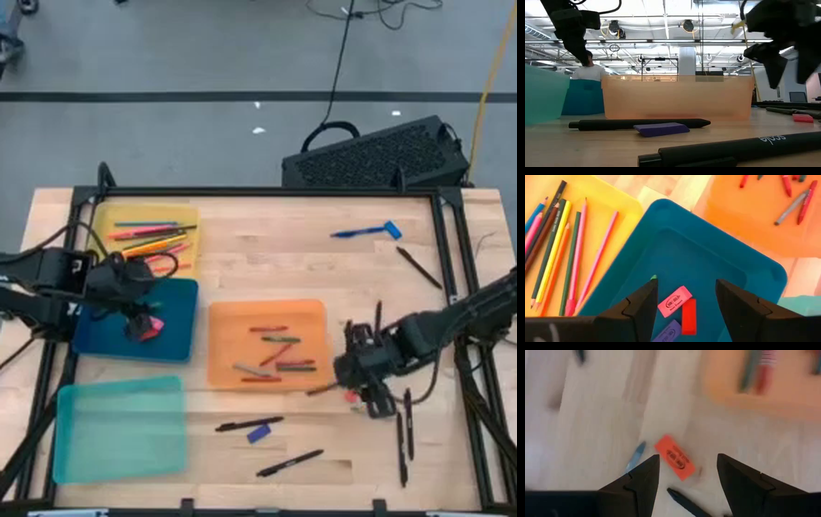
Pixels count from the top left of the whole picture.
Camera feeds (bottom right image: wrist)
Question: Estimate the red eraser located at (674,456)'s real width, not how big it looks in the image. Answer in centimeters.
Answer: 2.1cm

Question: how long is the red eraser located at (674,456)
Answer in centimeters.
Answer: close to 5.1cm

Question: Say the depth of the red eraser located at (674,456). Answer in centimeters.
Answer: Somewhere near 16.1cm.

